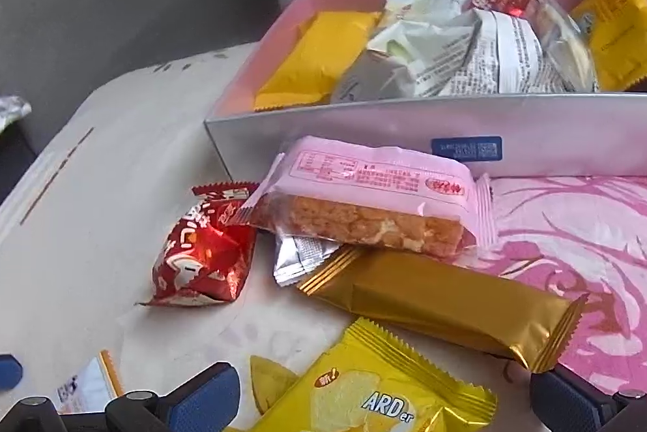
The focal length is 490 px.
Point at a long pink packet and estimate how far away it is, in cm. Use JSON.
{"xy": [397, 198], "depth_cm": 18.5}
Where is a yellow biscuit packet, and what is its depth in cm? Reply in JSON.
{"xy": [372, 419], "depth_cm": 13.6}
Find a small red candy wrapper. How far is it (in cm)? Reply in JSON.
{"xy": [202, 265], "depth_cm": 18.7}
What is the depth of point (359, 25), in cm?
28.5
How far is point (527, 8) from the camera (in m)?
0.256
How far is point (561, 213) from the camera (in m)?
0.204
